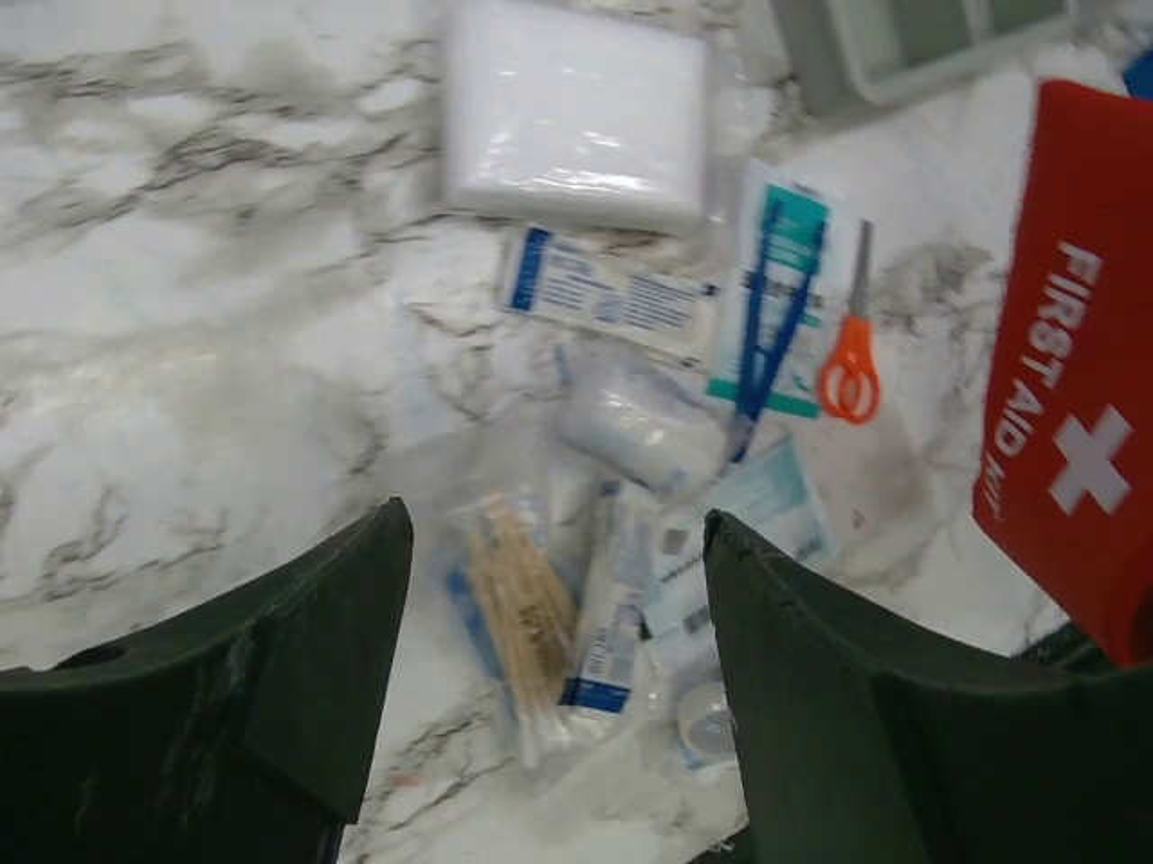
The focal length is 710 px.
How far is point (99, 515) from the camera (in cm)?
20.6
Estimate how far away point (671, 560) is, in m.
0.283
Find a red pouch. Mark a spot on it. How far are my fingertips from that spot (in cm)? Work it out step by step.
Where the fingertips would meet: at (551, 529), depth: about 14.9 cm
Red pouch: at (1063, 495), depth: about 22.9 cm
Forward = object depth - fingertip depth = 22.9 - 14.9 = 8.0 cm
Right of the fingertips: about 16.5 cm
Down from the fingertips: about -0.1 cm
Straight-line distance = sqrt(forward^2 + right^2 + down^2) = sqrt(8.0^2 + 16.5^2 + (-0.1)^2) = 18.3 cm
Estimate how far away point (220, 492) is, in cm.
21.9
